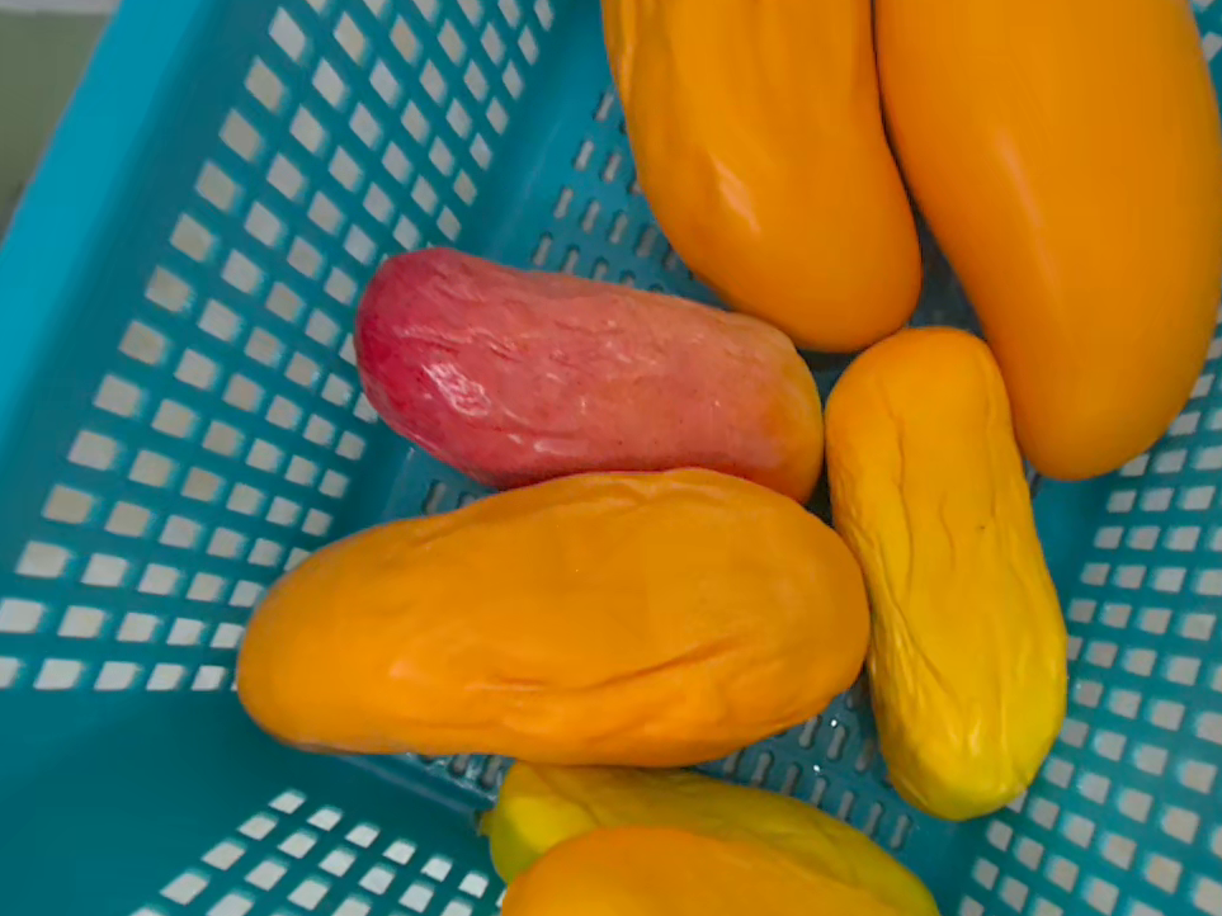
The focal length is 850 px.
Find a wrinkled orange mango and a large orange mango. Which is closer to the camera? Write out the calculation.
Wrinkled orange mango: pixel (627, 621), depth: about 17.8 cm
Large orange mango: pixel (1050, 91), depth: about 20.0 cm
Depths: 17.8 < 20.0
Answer: wrinkled orange mango
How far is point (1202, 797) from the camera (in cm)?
18.2
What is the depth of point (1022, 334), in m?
0.212
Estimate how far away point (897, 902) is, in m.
0.204
